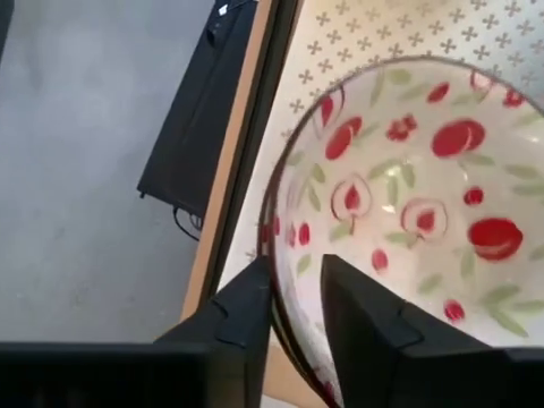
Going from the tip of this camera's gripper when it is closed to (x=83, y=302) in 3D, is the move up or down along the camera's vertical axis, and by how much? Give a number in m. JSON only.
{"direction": "down", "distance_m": 0.319}

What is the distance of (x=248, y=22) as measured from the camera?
2.462ft

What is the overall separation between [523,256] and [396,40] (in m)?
0.13

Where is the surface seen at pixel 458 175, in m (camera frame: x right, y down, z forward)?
(0.069, -0.011, 0.136)

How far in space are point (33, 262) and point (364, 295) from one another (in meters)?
1.51

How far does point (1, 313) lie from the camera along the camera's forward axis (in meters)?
1.28

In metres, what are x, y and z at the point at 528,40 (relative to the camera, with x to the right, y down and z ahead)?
(0.133, -0.085, 0.191)

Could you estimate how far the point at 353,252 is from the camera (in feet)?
0.46

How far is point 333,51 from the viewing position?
0.672 ft

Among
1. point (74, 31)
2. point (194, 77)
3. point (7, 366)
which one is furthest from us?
point (74, 31)

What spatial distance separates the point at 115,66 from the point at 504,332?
4.815 feet

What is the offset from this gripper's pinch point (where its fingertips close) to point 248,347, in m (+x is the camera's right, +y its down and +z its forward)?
(-0.012, 0.003, -0.051)

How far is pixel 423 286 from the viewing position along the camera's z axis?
0.460ft

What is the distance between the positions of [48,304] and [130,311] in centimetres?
31.7

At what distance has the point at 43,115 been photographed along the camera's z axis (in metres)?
1.34

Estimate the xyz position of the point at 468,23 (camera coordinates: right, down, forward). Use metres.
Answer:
(0.104, -0.096, 0.197)

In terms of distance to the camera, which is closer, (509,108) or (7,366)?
(7,366)

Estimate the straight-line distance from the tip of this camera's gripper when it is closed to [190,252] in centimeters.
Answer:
114.3

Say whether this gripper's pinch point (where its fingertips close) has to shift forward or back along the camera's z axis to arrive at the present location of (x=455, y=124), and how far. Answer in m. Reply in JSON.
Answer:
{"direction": "forward", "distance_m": 0.020}

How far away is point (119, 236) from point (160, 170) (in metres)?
0.62

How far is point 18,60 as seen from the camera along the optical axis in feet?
4.53

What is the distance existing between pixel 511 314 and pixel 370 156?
0.07 metres

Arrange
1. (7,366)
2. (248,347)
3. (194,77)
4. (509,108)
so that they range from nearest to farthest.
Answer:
(7,366) → (248,347) → (509,108) → (194,77)

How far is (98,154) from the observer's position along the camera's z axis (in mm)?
1296

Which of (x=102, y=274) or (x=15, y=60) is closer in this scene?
(x=102, y=274)

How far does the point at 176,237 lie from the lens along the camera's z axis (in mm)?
1222

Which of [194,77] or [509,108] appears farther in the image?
[194,77]
